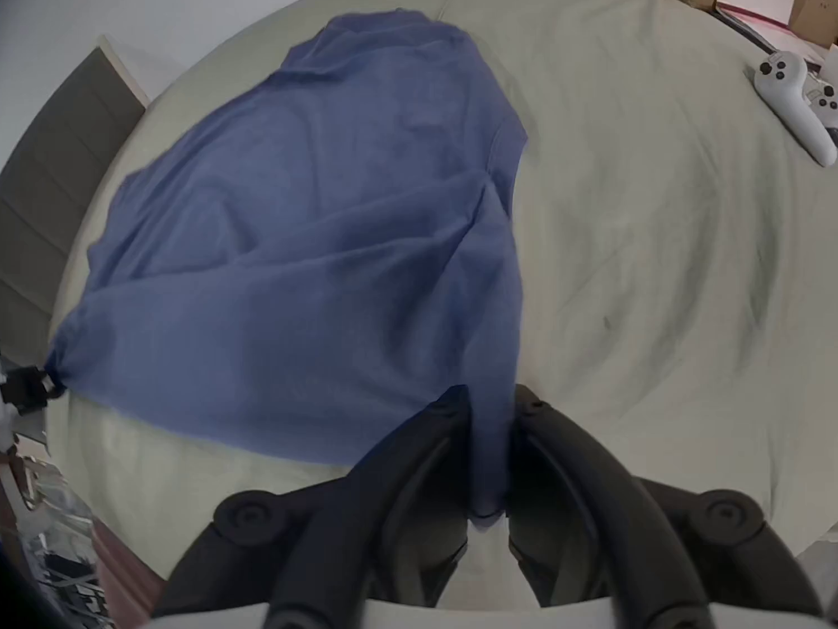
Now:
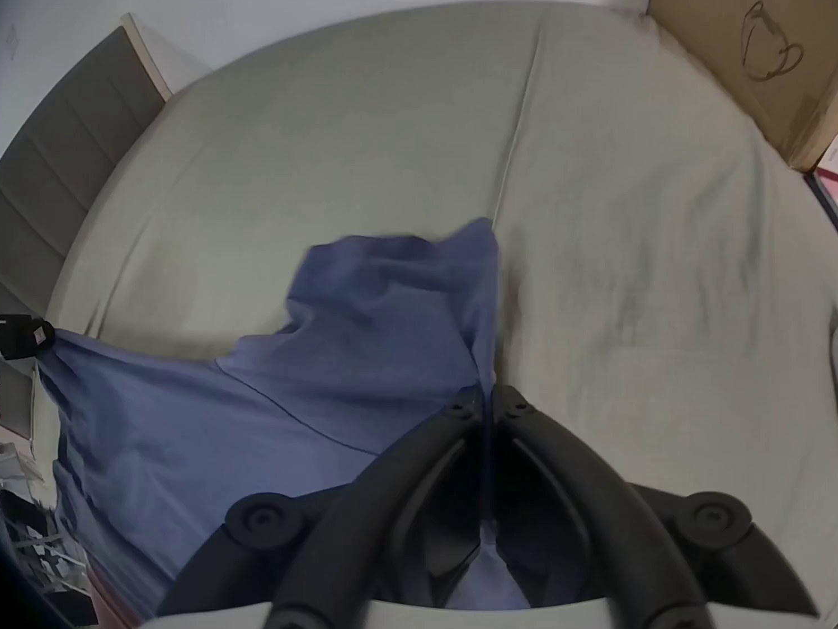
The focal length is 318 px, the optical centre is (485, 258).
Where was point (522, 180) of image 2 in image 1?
[451, 21]
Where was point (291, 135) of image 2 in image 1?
[276, 56]
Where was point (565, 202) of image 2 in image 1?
[483, 23]
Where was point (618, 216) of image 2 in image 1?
[524, 23]
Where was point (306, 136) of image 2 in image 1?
[289, 51]
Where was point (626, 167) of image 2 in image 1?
[530, 5]
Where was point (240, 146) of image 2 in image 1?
[233, 79]
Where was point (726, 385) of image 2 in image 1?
[638, 85]
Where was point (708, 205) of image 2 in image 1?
[601, 14]
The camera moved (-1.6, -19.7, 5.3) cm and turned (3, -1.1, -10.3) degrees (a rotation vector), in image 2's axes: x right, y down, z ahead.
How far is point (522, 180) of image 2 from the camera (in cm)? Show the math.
Same point in image 1: (451, 21)
Lens distortion: too large to triangulate
Depth ≈ 26.8 cm
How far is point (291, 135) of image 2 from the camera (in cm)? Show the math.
Same point in image 1: (276, 56)
Lens distortion: too large to triangulate
Depth ≈ 33.4 cm
